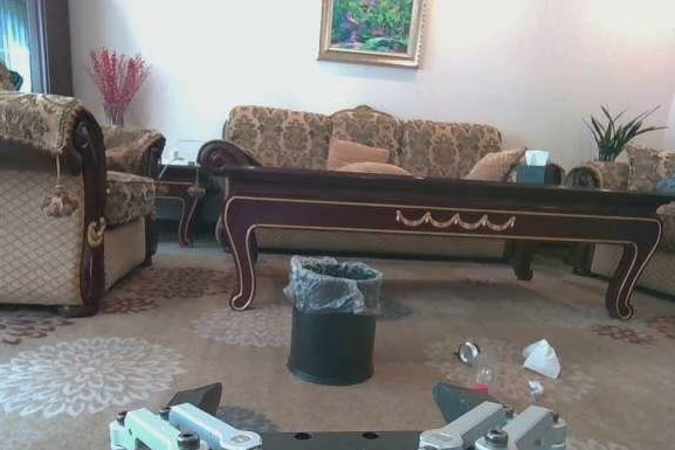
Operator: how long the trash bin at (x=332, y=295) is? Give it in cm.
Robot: 33.0 cm
